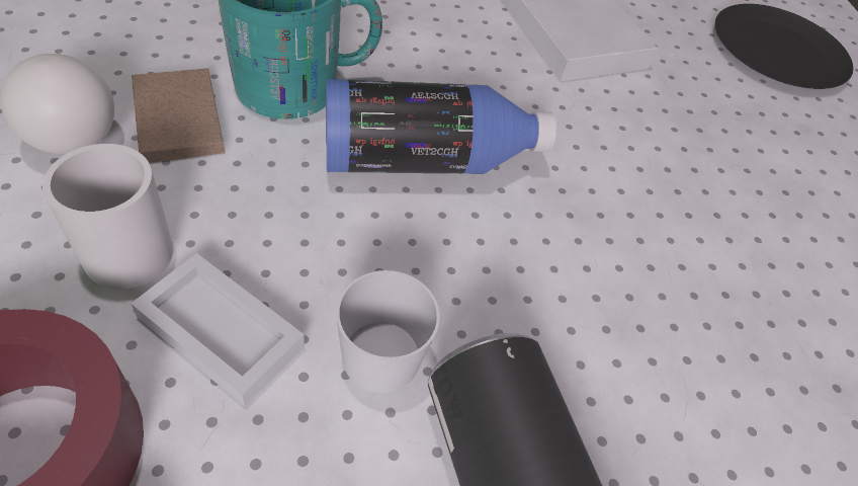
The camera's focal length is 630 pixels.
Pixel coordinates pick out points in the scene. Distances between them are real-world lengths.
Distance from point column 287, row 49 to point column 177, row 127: 0.100 metres
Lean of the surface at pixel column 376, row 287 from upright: 5°
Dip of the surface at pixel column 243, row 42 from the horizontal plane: 89°
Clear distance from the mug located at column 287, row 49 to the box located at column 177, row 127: 0.016 metres
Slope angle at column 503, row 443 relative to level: 28°
